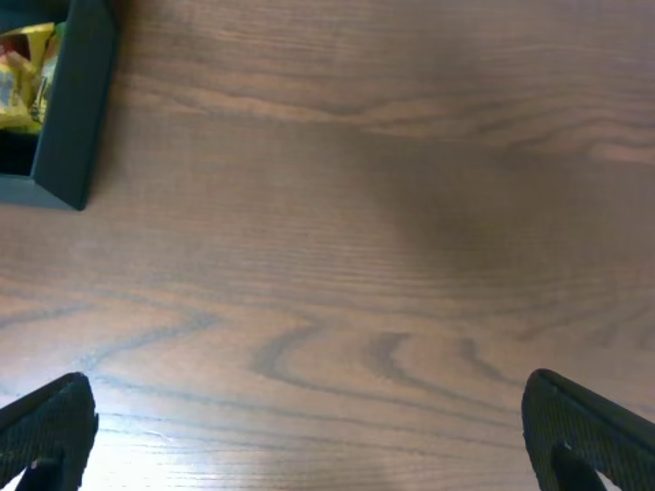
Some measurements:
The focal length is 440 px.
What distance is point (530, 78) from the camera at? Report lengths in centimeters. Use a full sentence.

The estimated depth of point (530, 78) from the camera is 45.1 centimeters.

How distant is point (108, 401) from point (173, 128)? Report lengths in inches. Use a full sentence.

From point (173, 128) to point (108, 401) it is 9.2 inches.

